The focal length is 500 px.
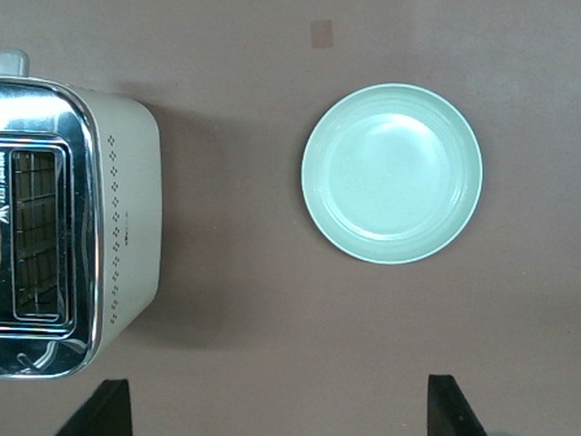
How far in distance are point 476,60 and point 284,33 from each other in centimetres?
21.6

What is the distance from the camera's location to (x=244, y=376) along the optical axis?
61.6cm

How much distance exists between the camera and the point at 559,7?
53.1cm

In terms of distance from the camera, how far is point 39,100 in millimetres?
392

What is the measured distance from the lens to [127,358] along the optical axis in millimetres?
619

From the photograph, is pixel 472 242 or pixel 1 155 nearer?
pixel 1 155

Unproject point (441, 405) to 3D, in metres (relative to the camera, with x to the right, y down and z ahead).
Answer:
(0.040, 0.050, 0.133)

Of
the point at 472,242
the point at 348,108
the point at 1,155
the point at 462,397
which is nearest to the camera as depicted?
the point at 462,397

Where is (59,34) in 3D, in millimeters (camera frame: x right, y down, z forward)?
(-258, -205, 563)

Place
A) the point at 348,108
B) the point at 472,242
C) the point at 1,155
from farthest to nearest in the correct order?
1. the point at 472,242
2. the point at 348,108
3. the point at 1,155

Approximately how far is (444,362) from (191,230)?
0.339 m

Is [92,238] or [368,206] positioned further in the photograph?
[368,206]

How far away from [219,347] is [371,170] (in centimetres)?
27.6

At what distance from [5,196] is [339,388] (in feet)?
1.366

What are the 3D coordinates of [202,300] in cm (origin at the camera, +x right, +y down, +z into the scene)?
(-10.3, 9.7, 60.3)

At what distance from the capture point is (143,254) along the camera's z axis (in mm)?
518

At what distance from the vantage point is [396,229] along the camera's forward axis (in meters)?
0.570

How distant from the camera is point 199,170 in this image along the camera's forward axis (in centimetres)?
57.9

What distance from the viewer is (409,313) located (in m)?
0.593

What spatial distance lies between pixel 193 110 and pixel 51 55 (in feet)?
0.561

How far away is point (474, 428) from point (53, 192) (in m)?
0.410

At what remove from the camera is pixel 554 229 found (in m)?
0.569

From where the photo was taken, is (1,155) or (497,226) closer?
(1,155)
